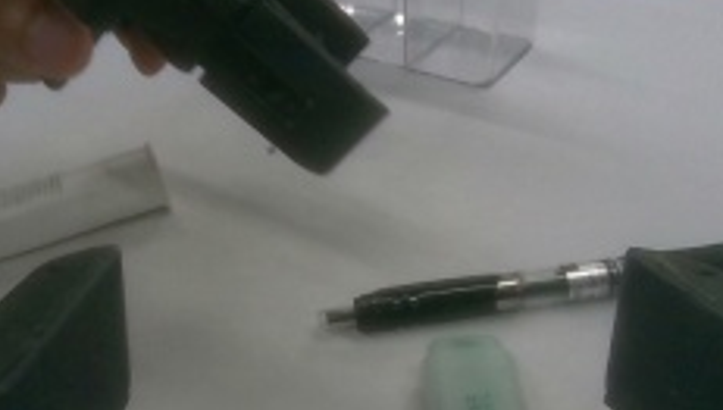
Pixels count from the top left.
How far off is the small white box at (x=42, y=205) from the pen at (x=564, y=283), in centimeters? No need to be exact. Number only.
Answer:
18
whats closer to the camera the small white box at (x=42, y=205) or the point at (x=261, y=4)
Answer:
point at (x=261, y=4)
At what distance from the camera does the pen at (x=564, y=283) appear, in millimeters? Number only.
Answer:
219
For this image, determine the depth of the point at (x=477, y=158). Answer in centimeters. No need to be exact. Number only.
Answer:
29
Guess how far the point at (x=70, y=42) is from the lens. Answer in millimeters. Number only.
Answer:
173
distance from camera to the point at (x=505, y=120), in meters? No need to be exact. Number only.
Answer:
0.31
